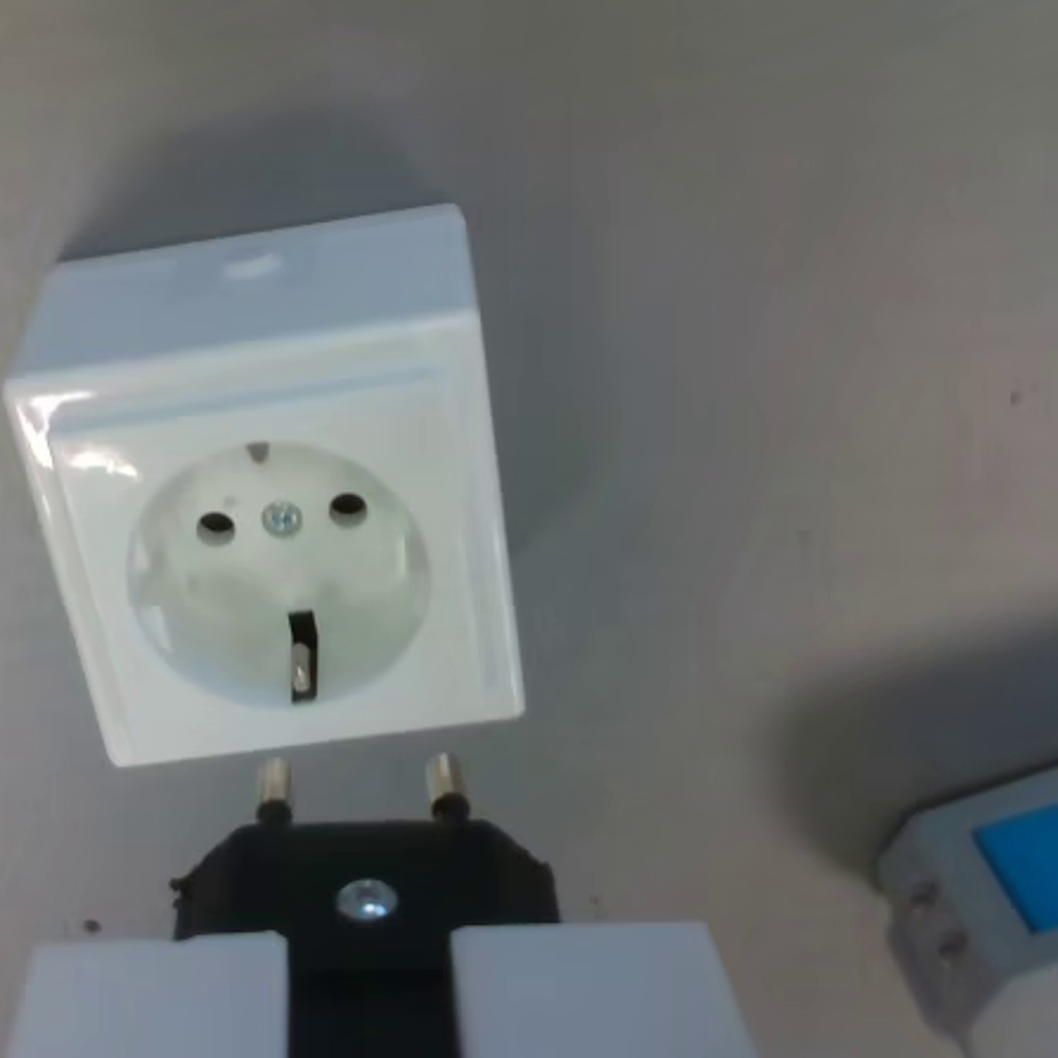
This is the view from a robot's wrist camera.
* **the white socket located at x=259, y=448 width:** 0.06 m
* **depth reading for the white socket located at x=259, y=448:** 0.18 m
